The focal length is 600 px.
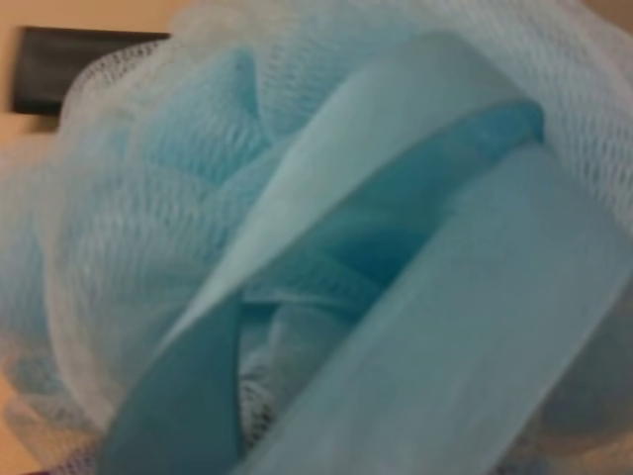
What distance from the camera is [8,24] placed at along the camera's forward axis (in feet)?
1.721

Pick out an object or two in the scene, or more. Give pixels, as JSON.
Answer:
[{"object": "pouf", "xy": [326, 257]}]

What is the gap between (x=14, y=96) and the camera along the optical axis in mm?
477
